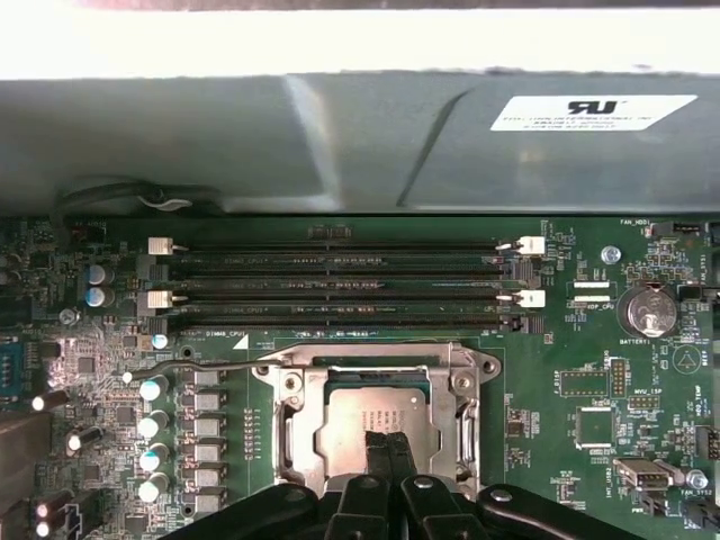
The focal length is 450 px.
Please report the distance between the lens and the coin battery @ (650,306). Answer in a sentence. It's 0.180m away.
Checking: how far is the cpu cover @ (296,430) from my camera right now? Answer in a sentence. I'd estimate 0.178m.
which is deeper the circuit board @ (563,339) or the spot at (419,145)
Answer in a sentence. I think the circuit board @ (563,339).
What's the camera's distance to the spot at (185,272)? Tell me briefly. Around 0.181m.
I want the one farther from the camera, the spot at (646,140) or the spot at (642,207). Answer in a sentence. The more distant is the spot at (642,207).
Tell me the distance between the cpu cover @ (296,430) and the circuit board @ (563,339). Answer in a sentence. My estimate is 0.116m.
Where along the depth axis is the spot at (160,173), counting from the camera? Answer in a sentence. The depth is 0.137m.
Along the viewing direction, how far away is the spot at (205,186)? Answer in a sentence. That's 0.155m.
